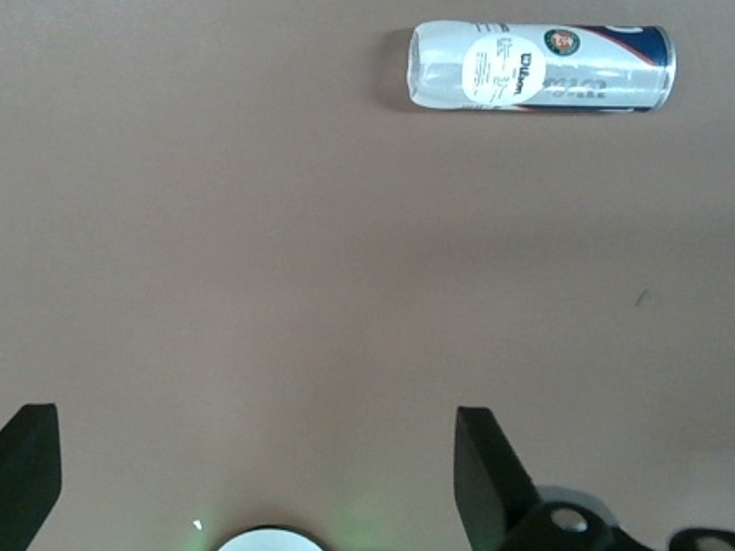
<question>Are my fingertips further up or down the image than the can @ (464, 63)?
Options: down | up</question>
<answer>down</answer>
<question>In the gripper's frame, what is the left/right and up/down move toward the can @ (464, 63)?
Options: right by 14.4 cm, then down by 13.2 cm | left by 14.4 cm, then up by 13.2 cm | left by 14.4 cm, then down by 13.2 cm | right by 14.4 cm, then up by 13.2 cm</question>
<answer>right by 14.4 cm, then up by 13.2 cm</answer>
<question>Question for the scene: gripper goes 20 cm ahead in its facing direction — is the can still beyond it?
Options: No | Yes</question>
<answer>Yes</answer>
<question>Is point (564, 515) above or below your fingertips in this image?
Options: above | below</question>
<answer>below</answer>
